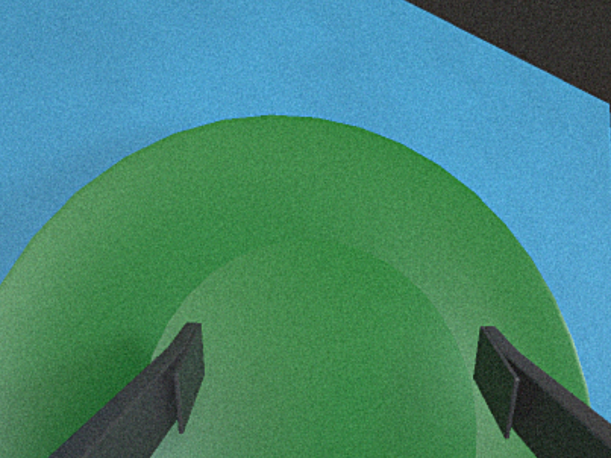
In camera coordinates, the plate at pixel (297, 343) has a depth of 20 centimeters.
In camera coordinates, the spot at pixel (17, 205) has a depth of 18 centimeters.
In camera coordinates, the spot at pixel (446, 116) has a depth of 28 centimeters.
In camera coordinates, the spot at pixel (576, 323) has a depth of 26 centimeters.
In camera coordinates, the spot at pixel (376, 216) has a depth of 23 centimeters.
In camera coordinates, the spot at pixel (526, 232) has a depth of 27 centimeters.
